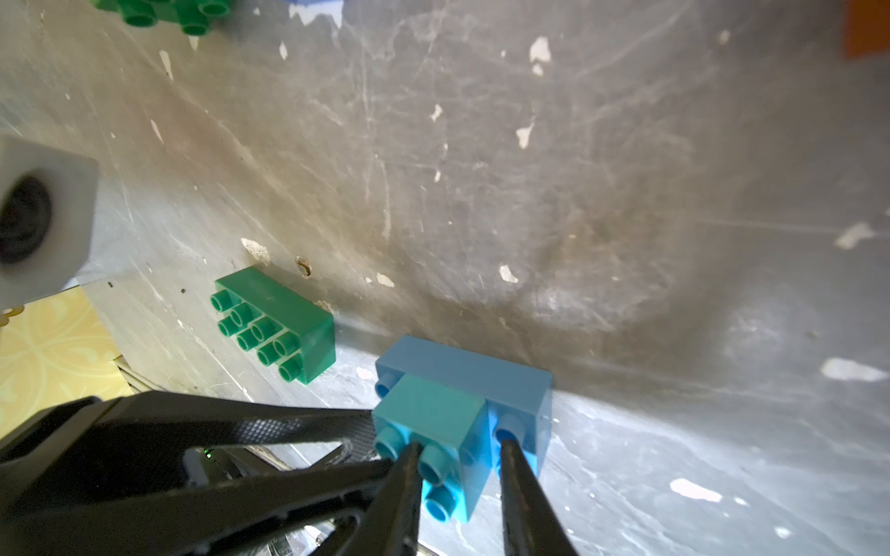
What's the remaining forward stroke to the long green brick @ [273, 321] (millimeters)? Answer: About 54 mm.
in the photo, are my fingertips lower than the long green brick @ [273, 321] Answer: Yes.
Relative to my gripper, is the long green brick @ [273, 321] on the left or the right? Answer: Left!
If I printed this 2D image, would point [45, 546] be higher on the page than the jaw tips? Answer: No.
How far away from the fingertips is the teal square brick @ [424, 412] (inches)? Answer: 0.7 in from the fingertips.
